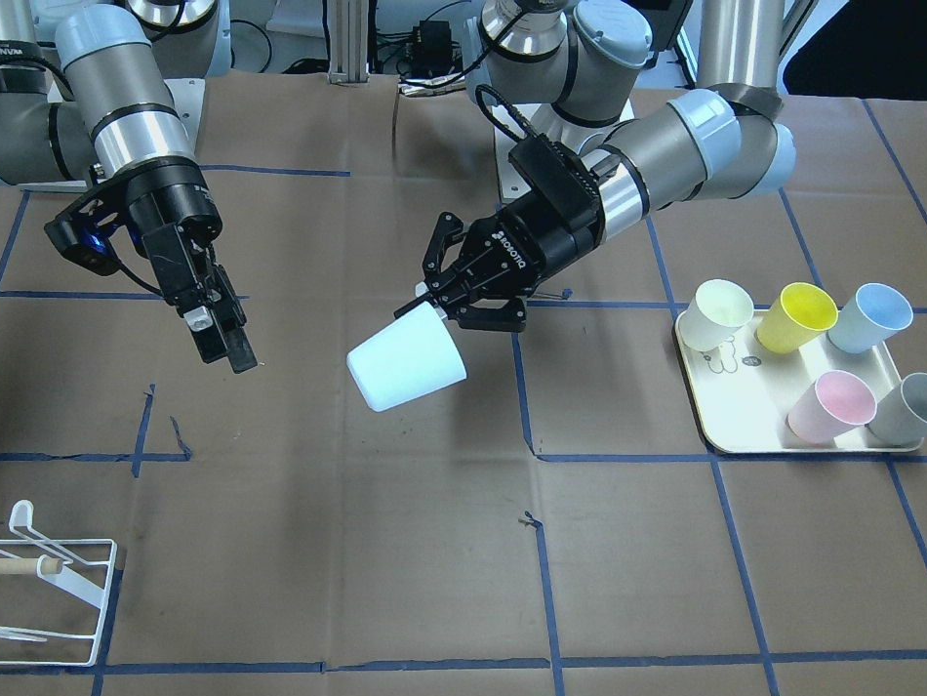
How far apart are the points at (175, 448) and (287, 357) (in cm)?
18.5
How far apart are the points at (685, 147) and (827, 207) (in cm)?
70.5
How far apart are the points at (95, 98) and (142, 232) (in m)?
0.12
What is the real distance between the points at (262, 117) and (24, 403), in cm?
59.6
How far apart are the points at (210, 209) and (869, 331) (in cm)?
86.5
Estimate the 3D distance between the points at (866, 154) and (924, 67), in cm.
121.7
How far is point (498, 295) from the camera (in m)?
0.59
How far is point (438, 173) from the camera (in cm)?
109.8
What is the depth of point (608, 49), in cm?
92.4
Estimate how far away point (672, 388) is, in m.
0.92
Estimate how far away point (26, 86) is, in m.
0.64
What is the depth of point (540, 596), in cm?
78.1
